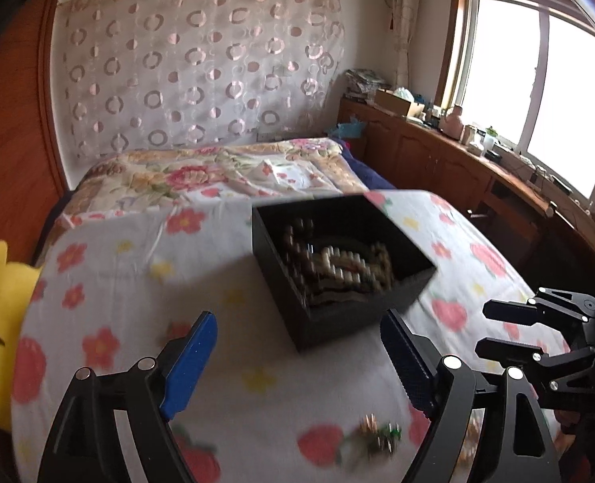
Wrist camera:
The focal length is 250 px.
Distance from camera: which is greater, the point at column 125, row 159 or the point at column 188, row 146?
point at column 188, row 146
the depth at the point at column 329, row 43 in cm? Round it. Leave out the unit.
153
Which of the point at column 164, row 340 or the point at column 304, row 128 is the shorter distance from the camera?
point at column 164, row 340
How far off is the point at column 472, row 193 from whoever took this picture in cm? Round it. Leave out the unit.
108
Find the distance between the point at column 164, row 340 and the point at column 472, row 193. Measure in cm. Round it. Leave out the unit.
144
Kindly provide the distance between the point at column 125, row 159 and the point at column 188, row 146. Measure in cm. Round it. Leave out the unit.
87
